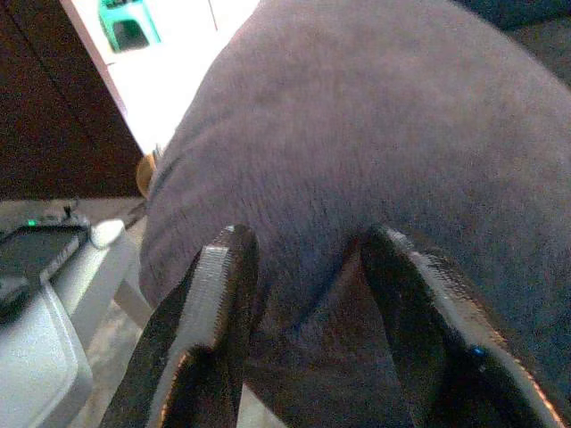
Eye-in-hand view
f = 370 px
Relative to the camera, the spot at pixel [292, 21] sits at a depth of 22.3 centimetres.
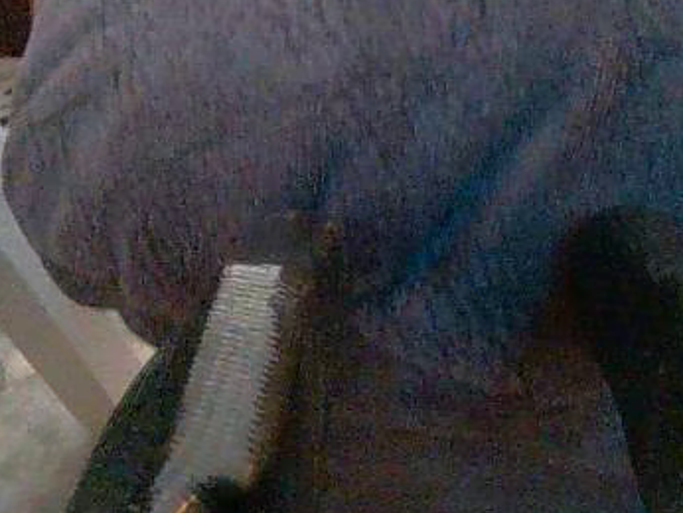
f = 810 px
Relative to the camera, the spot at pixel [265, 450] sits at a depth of 6.3 centimetres.
